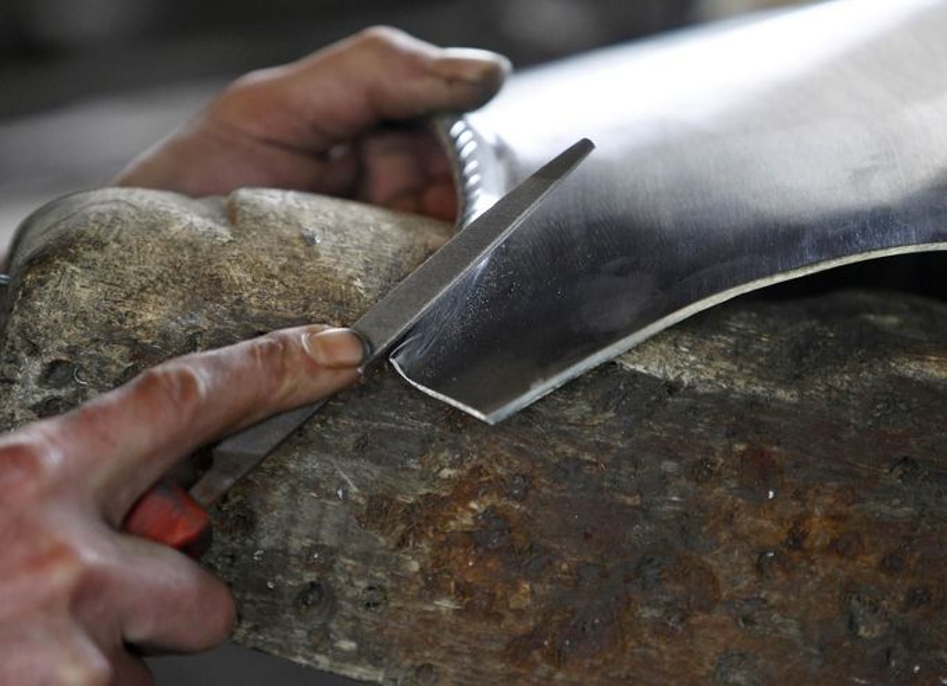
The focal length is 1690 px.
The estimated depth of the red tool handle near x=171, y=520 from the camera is 510 mm.
